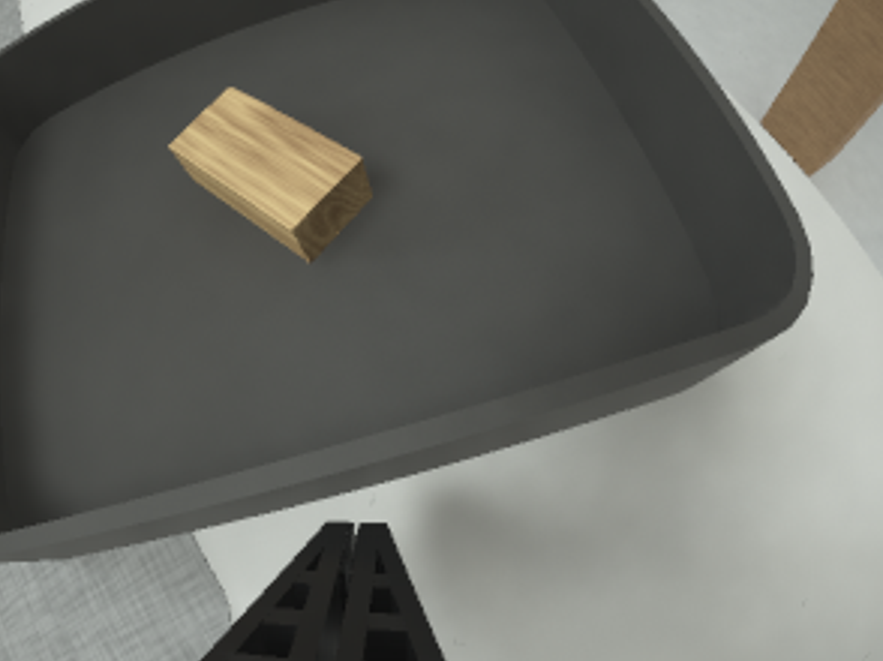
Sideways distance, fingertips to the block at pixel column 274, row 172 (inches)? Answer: left 1.0 in
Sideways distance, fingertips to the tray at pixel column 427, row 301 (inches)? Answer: right 0.5 in
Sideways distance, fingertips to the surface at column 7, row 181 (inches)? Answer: left 6.0 in
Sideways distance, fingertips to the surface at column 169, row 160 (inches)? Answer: left 2.8 in
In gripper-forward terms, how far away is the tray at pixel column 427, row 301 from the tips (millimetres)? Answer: 56 mm
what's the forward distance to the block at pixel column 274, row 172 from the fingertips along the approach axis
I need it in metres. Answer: 0.058 m
